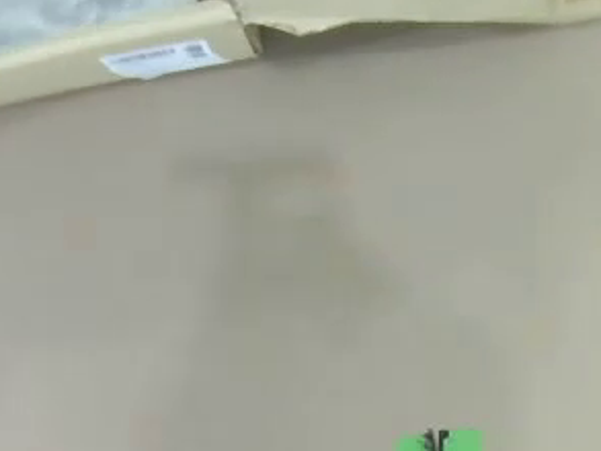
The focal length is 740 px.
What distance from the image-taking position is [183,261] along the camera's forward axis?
0.42 m

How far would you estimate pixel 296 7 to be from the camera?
0.30m

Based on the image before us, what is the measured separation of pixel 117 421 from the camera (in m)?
0.43

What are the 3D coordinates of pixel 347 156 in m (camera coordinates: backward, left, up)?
(-0.414, -0.026, 0.039)

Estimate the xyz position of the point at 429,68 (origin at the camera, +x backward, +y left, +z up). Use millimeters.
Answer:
(-408, -72, 89)

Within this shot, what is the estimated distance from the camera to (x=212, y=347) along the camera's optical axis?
426 mm

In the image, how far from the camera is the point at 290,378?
426 millimetres

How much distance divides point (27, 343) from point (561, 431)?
13.12 inches

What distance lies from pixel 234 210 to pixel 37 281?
127mm

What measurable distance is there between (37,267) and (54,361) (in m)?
0.06

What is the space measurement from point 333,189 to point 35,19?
0.18 m

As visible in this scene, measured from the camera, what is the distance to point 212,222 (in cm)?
42.0

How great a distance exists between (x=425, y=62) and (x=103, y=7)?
6.97 inches

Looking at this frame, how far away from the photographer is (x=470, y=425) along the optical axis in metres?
0.42

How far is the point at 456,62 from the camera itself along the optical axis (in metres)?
0.41

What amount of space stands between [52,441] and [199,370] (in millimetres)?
110

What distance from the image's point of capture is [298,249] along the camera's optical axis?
41.9cm

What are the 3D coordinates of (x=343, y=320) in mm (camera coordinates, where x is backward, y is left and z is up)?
(-422, -25, -54)
